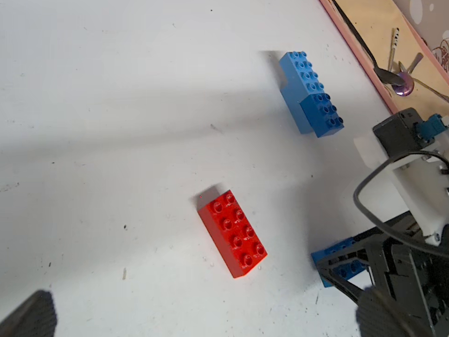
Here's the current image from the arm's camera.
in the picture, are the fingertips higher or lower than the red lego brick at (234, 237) Lower
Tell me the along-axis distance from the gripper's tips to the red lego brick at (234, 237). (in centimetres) 14.0 cm
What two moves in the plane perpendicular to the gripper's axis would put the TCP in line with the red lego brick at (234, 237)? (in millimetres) 27 mm to the right, 119 mm down
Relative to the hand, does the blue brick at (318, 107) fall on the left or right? Right
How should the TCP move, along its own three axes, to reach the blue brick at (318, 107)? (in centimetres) 14.1 cm to the right, 6.9 cm down, 28.9 cm forward
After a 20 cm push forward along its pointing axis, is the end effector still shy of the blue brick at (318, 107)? Yes
